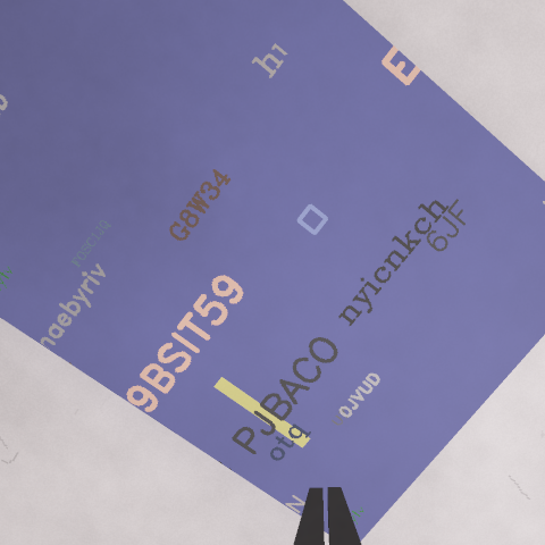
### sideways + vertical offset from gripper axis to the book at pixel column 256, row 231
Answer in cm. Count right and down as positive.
[-2.4, -5.3]

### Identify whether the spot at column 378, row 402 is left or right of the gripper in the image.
right

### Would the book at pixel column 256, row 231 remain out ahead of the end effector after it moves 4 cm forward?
Yep.

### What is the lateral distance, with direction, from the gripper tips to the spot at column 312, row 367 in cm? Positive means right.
-0.3

